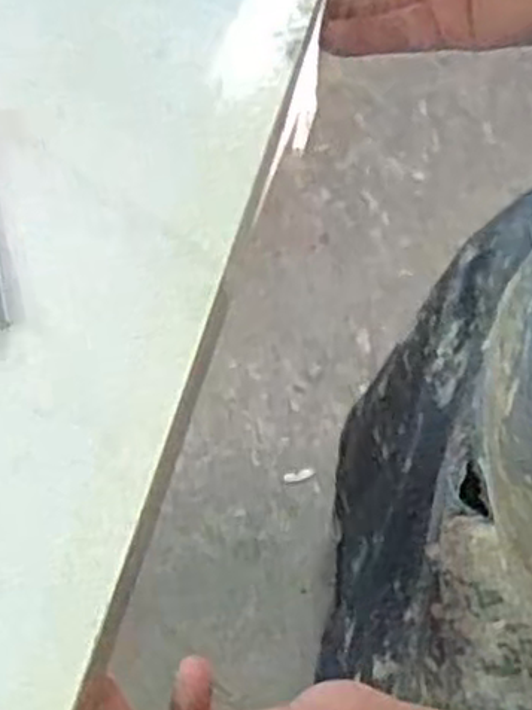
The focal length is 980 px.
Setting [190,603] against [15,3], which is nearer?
[15,3]

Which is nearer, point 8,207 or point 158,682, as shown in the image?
point 8,207

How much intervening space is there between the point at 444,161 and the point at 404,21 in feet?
3.399

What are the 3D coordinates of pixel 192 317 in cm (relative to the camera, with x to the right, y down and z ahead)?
(-3.0, -1.5, 40.1)

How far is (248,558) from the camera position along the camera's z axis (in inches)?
49.36

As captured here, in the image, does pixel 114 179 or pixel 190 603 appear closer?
pixel 114 179

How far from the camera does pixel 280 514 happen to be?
1.282 meters

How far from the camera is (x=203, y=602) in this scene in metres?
1.219

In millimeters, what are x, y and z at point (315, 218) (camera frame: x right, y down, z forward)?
(70, -194, 1442)

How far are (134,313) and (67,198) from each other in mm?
57

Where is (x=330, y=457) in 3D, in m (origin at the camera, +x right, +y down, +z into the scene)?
(0.086, 0.139, 1.317)

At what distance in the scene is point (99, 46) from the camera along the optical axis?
441mm

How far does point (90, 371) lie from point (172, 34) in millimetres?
159

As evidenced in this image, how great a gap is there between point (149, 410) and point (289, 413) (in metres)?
0.947

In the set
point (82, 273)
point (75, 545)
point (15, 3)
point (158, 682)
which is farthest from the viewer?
point (158, 682)

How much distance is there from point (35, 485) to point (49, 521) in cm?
1.6

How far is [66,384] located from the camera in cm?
38.6

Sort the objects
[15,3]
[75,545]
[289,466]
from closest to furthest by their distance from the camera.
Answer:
1. [75,545]
2. [15,3]
3. [289,466]

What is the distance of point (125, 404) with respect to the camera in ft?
1.269

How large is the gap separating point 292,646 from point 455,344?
2.171 ft

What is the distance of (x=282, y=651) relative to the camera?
3.984 feet

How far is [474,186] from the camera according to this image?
1506 millimetres

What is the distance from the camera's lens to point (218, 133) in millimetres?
428
